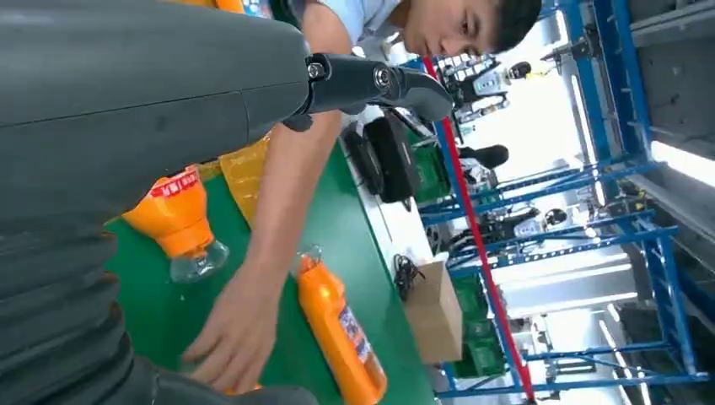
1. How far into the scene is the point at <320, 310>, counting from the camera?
21.0 in.
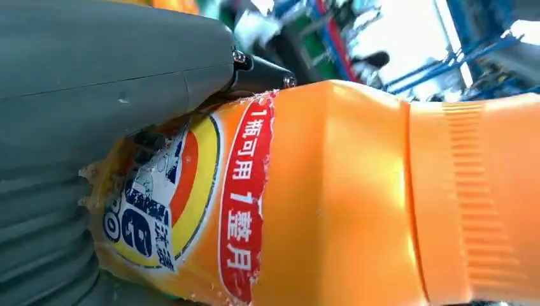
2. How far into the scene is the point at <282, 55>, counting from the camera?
35.4 in.
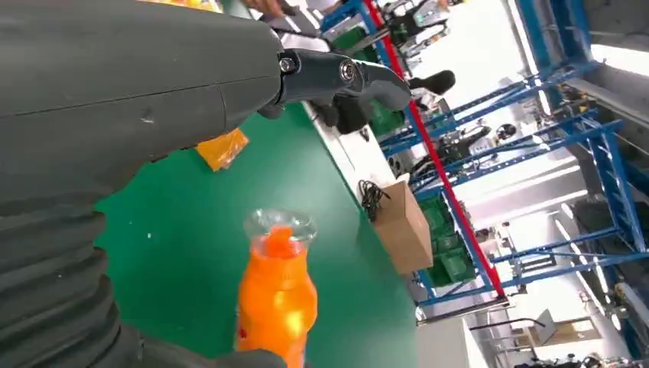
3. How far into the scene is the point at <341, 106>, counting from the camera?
37.7 in.
